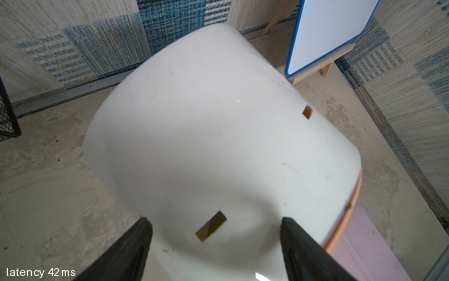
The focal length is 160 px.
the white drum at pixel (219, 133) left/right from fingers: Right 1 mm.
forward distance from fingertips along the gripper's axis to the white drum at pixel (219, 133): 37 mm.
